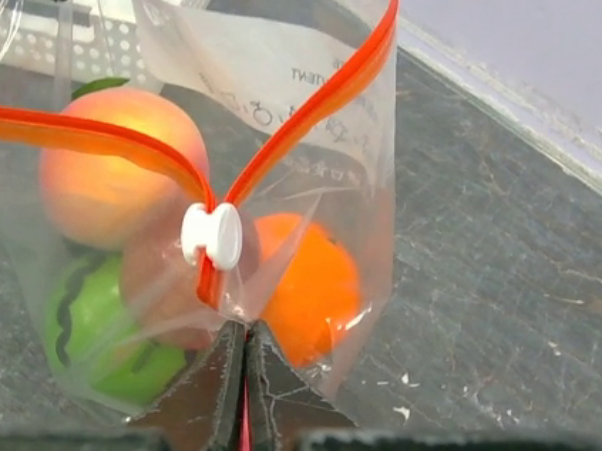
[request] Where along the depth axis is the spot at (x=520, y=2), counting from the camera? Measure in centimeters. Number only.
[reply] 62.9
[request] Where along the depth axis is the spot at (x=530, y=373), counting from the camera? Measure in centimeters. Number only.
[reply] 40.3
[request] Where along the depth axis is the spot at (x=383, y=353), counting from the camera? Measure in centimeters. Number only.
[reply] 38.7
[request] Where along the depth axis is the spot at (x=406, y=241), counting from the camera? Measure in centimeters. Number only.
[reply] 47.0
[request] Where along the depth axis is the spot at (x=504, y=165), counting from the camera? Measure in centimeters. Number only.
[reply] 57.7
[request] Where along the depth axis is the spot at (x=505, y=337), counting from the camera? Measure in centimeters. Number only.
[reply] 42.1
